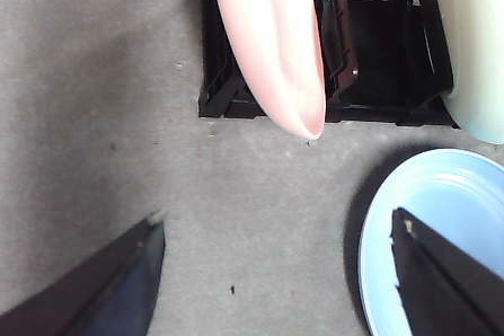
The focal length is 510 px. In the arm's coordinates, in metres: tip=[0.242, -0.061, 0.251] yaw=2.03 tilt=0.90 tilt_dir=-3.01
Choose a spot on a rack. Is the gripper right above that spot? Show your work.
Rack: at (373, 56)
Where the gripper would land: (144, 314)
Gap right in the image ~ 0.167 m
Gap up in the image ~ 0.207 m
Image right, in the arm's axes = (cos(yaw), sin(yaw)) = (cos(2.03), sin(2.03)) = (-0.443, 0.896)
Image up, in the arm's axes = (-sin(yaw), cos(yaw)) = (-0.896, -0.443)
Move = gap right * image right + gap up * image up = 0.167 * (-0.443, 0.896) + 0.207 * (-0.896, -0.443) = (-0.259, 0.058) m
Goal = tip + move = (0.242, -0.061) + (-0.259, 0.058) = (-0.017, -0.003) m
Distance to move = sqrt((-0.259)**2 + 0.058**2) = 0.265 m
Lined up (within 0.02 m)? 0.265 >= 0.02, so no
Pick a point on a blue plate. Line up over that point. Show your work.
Blue plate: at (496, 227)
Where the gripper would land: (144, 314)
Gap right in the image ~ 0.280 m
Gap up in the image ~ 0.074 m
Image right, in the arm's axes = (cos(yaw), sin(yaw)) = (cos(2.03), sin(2.03)) = (-0.443, 0.896)
Image up, in the arm's axes = (-sin(yaw), cos(yaw)) = (-0.896, -0.443)
Move = gap right * image right + gap up * image up = 0.280 * (-0.443, 0.896) + 0.074 * (-0.896, -0.443) = (-0.190, 0.218) m
Goal = tip + move = (0.242, -0.061) + (-0.190, 0.218) = (0.052, 0.157) m
Distance to move = sqrt((-0.190)**2 + 0.218**2) = 0.289 m
Lined up before moving (within 0.02 m)? 0.289 >= 0.02, so no
